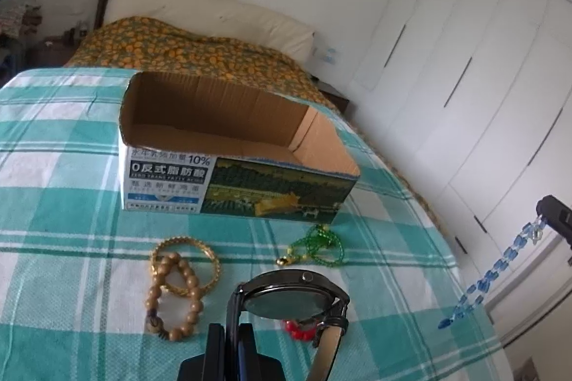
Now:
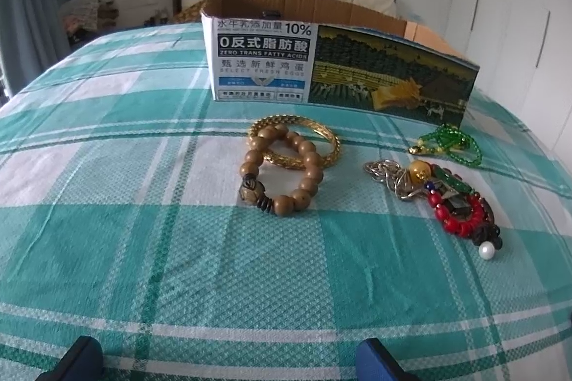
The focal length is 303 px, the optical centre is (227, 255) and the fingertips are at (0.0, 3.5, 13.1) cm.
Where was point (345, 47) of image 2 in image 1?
[237, 173]
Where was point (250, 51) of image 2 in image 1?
[156, 175]
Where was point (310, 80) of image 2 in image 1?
[204, 198]
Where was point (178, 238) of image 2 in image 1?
[110, 361]
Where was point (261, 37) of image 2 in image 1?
[167, 165]
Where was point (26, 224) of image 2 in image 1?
out of view
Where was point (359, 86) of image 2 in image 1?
[245, 201]
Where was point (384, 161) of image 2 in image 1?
[253, 279]
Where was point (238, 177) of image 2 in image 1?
[144, 308]
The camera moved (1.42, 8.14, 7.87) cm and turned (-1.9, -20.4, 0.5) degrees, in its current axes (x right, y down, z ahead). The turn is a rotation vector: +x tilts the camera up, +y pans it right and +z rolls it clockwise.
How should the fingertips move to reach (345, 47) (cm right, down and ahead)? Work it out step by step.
Same point in image 1: (237, 173)
Lens distortion: too large to triangulate
Depth by eye: about 19.6 cm
Right of the camera: about 10.0 cm
Down from the camera: about -17.5 cm
Offset = (right, down, depth) - fingertips = (10.0, -17.5, 19.6) - (0.0, 3.5, 13.1) = (10.0, -21.0, 6.5) cm
Is that point where the fingertips would close? no
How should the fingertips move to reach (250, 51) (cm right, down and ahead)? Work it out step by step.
Same point in image 1: (156, 175)
Lens distortion: too large to triangulate
Depth by eye: about 20.9 cm
Right of the camera: about 1.9 cm
Down from the camera: about -16.9 cm
Offset = (right, down, depth) - fingertips = (1.9, -16.9, 20.9) - (0.0, 3.5, 13.1) = (1.9, -20.4, 7.8) cm
Is that point where the fingertips would close? no
